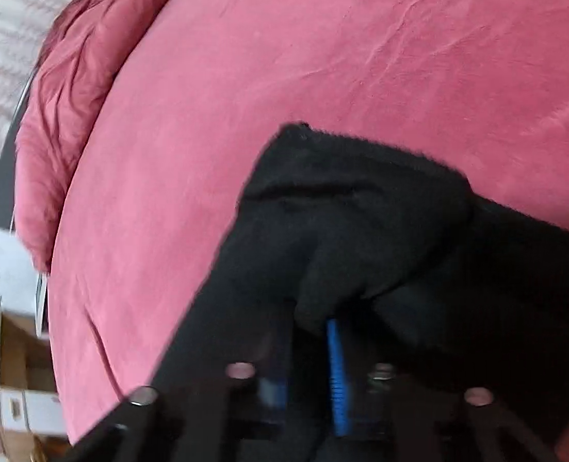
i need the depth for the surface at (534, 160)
9.1 centimeters.
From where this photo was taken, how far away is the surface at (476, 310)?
8.8 centimeters.
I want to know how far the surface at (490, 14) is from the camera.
11.0 centimeters.
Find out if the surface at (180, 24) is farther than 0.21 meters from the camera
Yes.
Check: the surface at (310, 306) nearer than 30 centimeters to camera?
Yes.
